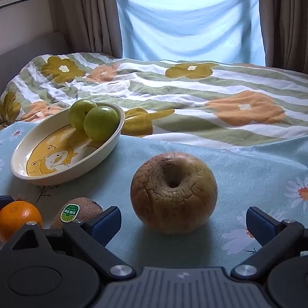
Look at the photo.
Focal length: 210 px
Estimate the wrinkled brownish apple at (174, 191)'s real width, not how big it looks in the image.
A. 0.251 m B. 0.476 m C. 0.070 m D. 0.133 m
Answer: C. 0.070 m
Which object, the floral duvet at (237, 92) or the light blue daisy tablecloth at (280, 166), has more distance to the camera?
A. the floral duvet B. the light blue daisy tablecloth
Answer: A. the floral duvet
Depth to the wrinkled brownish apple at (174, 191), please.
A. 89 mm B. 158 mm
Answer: B. 158 mm
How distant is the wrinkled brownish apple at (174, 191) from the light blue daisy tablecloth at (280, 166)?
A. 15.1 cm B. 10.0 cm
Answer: A. 15.1 cm
